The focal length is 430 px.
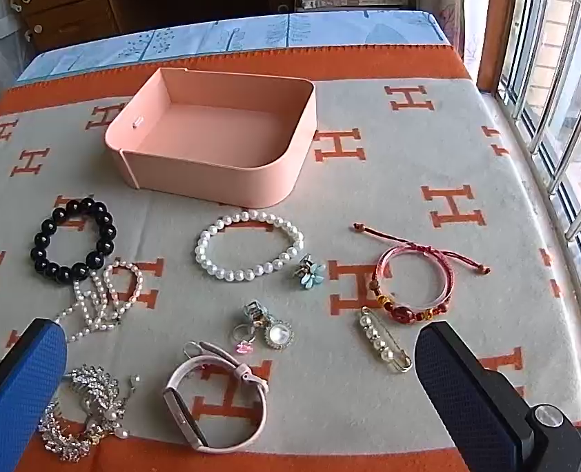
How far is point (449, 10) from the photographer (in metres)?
0.67

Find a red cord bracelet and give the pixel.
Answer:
(415,285)

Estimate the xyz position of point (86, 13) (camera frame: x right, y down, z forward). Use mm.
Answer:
(-631, -703, 1095)

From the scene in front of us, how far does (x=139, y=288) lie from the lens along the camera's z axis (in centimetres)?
31.0

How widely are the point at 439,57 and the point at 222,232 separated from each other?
0.35 m

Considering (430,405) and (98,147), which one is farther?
(98,147)

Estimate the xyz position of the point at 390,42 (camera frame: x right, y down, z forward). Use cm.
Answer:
(13.5, -24.8, 50.3)

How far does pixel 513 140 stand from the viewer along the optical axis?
2.905ft

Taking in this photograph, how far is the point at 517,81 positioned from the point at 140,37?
2.797ft

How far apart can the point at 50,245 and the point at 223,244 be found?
16.6cm

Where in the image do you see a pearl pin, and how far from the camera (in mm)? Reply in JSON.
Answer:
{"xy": [384, 337], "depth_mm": 277}

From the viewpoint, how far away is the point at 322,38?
51.9 cm

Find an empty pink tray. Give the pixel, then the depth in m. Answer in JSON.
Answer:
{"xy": [290, 155], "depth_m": 0.335}

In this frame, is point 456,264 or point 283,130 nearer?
point 456,264

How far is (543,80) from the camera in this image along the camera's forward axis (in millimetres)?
865

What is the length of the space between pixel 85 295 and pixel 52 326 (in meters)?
0.23

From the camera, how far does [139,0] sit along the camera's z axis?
3.842 feet

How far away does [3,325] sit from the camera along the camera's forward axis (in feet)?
0.97

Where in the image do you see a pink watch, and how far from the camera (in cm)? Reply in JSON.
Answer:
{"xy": [214, 400], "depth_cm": 25.9}

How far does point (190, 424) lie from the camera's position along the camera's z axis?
0.23m

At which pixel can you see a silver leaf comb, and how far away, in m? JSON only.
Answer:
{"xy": [98, 388], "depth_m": 0.259}

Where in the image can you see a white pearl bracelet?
(248, 245)

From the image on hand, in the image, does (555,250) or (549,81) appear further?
(549,81)
